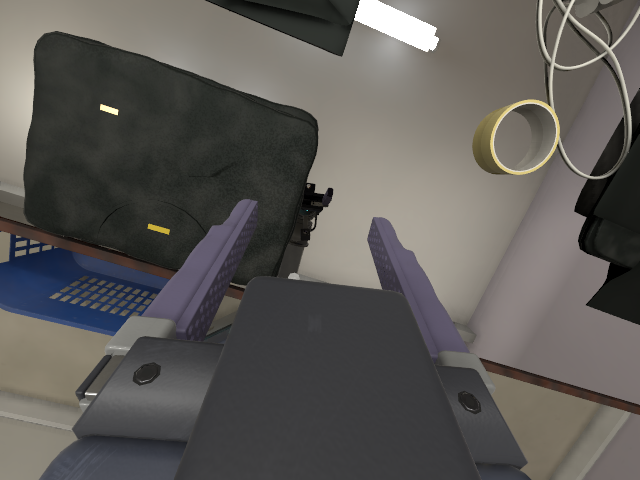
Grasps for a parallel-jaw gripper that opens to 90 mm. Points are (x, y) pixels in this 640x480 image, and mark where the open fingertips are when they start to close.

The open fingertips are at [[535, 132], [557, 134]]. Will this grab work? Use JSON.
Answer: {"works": true}

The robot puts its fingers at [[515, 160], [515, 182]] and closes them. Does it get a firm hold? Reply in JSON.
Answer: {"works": true}

